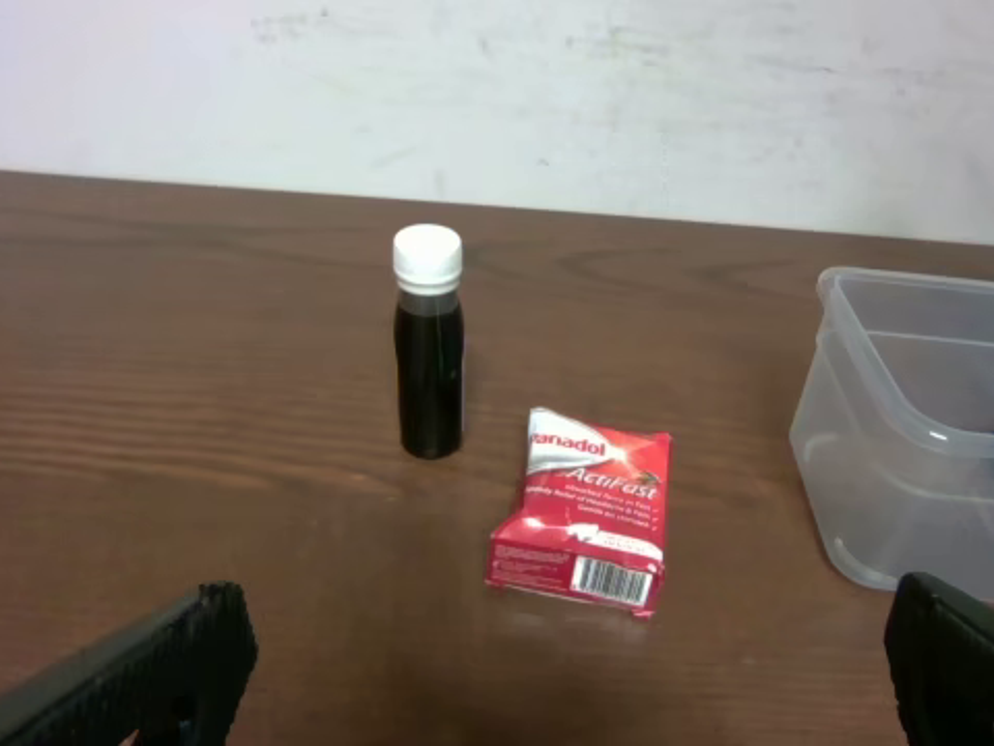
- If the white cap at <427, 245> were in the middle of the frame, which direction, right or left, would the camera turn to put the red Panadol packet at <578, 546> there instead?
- right
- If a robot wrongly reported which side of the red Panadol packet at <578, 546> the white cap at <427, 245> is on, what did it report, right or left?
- right
